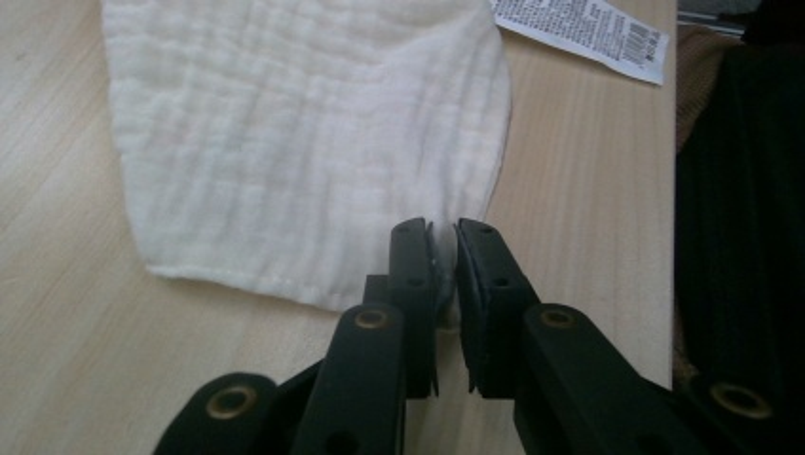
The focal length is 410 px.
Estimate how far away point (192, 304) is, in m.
0.115
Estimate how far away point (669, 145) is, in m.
0.135
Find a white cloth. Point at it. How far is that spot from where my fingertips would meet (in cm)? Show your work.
Where the fingertips would meet: at (437, 255), depth ≈ 11.4 cm
White cloth: at (312, 110), depth ≈ 12.1 cm
Forward = object depth - fingertip depth = 12.1 - 11.4 = 0.7 cm
Right of the fingertips ≈ -3.6 cm
Down from the fingertips ≈ -4.2 cm
Straight-line distance = √(forward² + right² + down²) = √(0.7² + (-3.6)² + (-4.2)²) = 5.6 cm
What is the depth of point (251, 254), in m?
0.097
